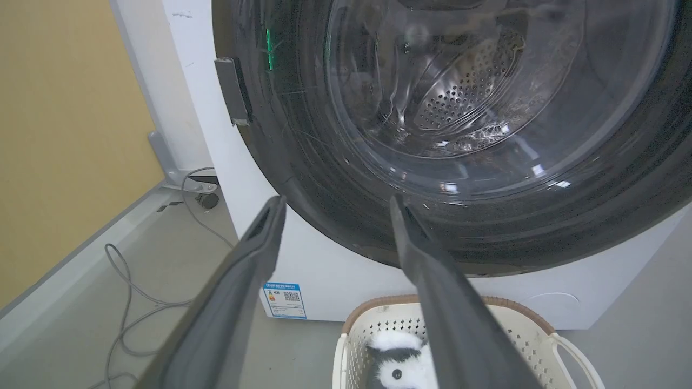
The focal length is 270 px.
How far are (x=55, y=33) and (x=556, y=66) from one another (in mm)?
978

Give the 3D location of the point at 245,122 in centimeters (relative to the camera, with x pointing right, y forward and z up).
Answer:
(-9.8, 26.6, 6.5)

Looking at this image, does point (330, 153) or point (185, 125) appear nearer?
point (330, 153)

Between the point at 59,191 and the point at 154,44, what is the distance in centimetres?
48.2

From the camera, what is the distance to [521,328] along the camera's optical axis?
0.382m

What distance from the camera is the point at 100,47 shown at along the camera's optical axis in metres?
0.684

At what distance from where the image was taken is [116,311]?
0.602 meters

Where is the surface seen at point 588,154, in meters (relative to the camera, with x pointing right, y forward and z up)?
(0.273, 0.285, 0.037)

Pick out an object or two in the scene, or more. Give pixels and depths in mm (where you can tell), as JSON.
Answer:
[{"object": "glass window", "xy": [459, 98]}, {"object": "washing machine door", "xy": [303, 162], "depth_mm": 299}]

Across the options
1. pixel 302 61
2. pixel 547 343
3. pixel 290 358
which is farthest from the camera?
pixel 290 358

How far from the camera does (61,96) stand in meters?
0.604

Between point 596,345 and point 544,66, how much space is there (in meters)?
0.533

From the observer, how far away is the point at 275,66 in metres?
0.251

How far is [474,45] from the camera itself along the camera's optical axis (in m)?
0.278

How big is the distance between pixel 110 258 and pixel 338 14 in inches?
35.06

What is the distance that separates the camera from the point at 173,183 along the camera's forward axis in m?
0.962

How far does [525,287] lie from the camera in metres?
0.407

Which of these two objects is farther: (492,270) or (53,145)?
(53,145)
